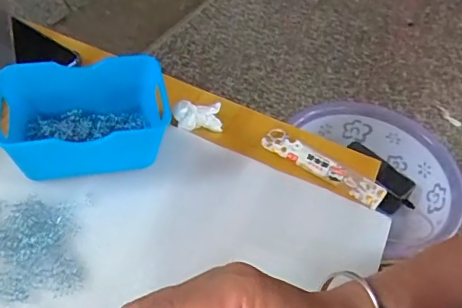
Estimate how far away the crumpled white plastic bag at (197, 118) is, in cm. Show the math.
Opposite edges: (173, 117), (220, 119)
Actual size ≈ 5.0 cm
Apparent size = √((220 - 173)² + (119 - 117)²) = 47 px
Focal length ≈ 480 px
Distance = focal length · actual size / apparent size = 480 · 5.0 / 47 = 51.1 cm
